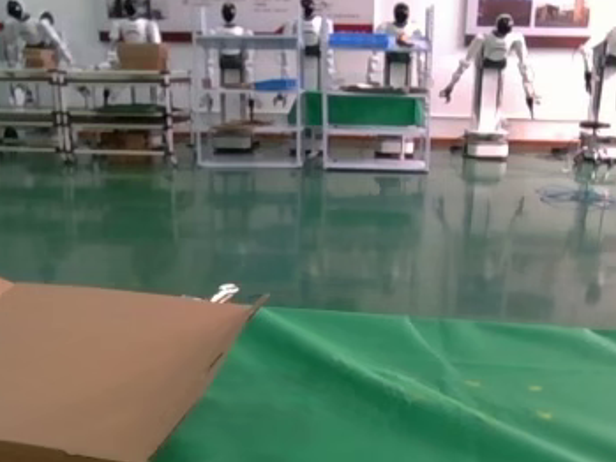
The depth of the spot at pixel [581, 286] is 2.950 meters.
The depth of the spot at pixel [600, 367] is 0.667 meters.
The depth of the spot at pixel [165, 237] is 3.583 meters.
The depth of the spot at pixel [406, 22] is 4.883 meters.
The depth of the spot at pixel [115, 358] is 0.545 meters.
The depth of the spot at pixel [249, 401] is 0.604 meters.
